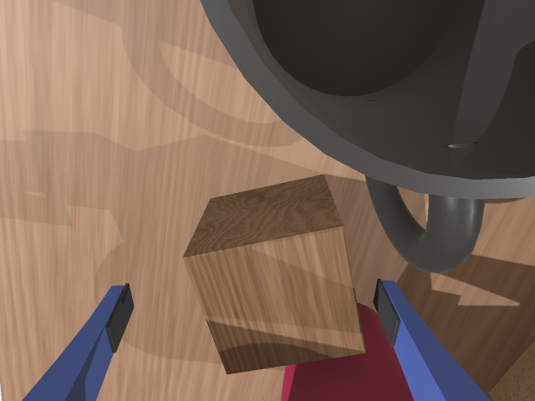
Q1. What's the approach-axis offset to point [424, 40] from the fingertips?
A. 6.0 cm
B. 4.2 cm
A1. B

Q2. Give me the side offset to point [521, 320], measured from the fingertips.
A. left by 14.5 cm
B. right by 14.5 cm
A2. B

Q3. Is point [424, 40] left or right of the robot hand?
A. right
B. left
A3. A

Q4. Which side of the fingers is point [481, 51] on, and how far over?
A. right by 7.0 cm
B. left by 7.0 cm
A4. A

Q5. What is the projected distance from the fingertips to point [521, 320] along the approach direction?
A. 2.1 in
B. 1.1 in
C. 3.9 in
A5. B

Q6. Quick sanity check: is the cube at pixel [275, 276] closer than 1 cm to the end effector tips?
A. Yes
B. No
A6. B

